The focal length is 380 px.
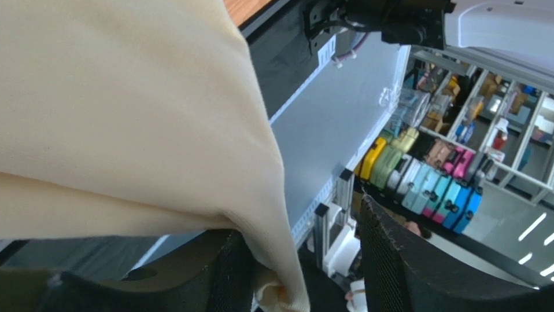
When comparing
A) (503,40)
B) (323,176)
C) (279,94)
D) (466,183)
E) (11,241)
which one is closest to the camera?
(11,241)

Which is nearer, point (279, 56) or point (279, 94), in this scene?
point (279, 56)

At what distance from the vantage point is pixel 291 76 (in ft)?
1.557

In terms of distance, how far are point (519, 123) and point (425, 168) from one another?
147.8cm

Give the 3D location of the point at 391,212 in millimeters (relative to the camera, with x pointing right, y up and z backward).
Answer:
(1311, -638, -4178)

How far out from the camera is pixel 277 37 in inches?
16.28

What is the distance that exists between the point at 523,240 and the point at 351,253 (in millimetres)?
3998

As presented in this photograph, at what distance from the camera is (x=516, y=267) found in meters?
3.938

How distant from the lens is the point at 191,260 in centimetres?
8.5

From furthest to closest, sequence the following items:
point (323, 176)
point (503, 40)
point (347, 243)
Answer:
point (347, 243) → point (323, 176) → point (503, 40)

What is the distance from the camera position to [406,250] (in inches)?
3.41

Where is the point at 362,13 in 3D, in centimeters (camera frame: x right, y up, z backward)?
(11.0, 18.1, -46.5)

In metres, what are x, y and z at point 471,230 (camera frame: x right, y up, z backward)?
(2.266, -0.863, -4.173)

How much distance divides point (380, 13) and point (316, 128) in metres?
0.229

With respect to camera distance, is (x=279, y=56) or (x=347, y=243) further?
(x=347, y=243)

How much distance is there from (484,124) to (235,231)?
5045 millimetres

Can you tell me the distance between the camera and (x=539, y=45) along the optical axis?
34.7 cm

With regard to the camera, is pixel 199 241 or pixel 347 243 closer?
pixel 199 241

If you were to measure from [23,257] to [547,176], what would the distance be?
498.9cm

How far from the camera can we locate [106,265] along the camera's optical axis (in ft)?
1.155

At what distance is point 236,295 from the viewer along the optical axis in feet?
0.310

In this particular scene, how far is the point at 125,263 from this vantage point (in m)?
0.371

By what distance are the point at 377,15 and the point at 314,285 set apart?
0.756m
